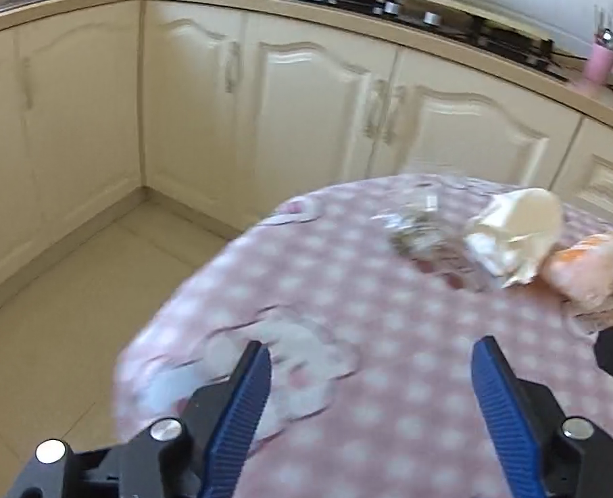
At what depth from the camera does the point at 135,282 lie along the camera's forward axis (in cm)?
120.9

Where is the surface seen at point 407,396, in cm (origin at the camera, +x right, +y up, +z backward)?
(5.5, -8.4, -21.8)

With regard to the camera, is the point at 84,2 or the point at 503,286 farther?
the point at 84,2

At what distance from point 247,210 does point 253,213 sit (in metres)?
0.023

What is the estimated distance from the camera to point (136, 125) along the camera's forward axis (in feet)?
4.240

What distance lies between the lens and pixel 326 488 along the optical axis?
173 mm

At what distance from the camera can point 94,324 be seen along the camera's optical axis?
3.484 ft

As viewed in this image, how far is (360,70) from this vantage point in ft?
2.830

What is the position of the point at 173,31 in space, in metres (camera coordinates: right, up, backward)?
(-0.408, 0.620, -1.048)

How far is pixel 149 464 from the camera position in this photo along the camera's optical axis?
0.069 metres

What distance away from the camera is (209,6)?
953 millimetres

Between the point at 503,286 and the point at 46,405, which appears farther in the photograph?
the point at 46,405

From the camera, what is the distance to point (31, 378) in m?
0.888

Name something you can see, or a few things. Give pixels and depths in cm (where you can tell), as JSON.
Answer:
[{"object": "cream cabinets", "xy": [312, 94], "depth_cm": 95.3}, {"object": "crumpled white wrapper", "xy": [513, 231], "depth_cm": 28.8}, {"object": "peach-coloured bag", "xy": [591, 273], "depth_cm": 26.0}, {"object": "clear crinkled wrapper", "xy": [424, 239]}]

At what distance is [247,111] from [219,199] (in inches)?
13.04

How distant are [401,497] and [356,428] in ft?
0.145

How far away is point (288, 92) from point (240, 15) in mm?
244

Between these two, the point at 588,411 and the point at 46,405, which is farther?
the point at 46,405
